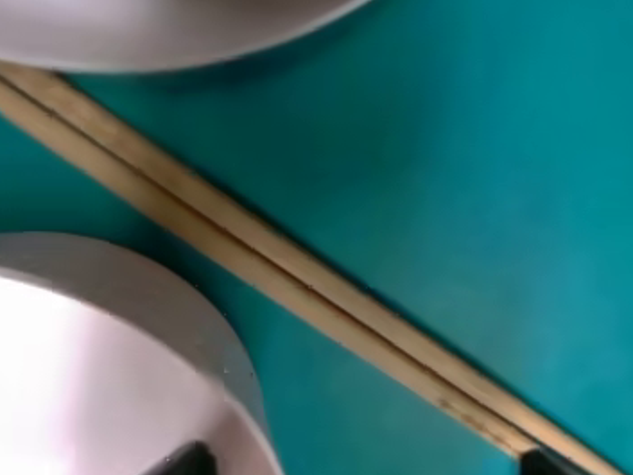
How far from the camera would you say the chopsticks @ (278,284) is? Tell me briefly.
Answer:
The depth is 14.3cm.
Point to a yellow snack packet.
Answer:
There isn't a yellow snack packet in this view.
